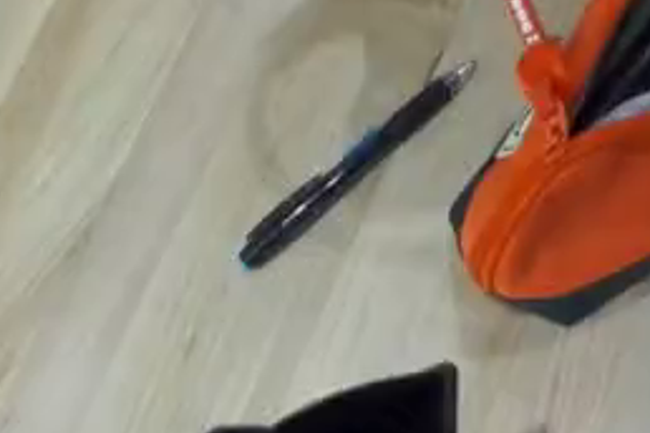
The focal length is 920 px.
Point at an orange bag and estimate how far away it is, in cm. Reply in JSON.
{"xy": [600, 195], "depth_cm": 33.2}
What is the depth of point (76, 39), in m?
0.500
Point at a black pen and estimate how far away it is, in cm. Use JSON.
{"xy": [298, 212], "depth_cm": 43.4}
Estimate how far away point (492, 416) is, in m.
0.396
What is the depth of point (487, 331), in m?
0.407
